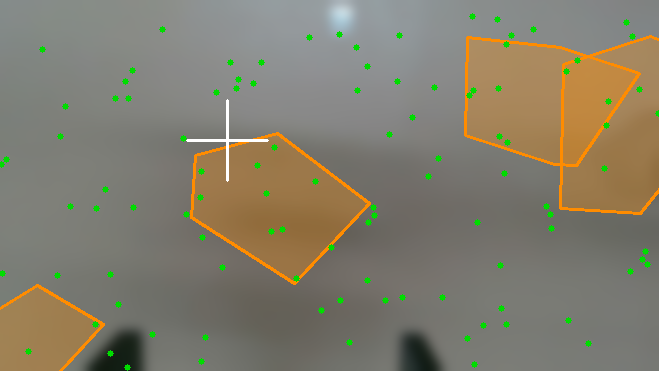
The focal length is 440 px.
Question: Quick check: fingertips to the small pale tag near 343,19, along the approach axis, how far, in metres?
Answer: 0.356

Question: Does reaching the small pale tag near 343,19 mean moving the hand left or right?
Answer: right

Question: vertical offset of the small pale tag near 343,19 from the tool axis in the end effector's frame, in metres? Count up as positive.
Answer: +0.210

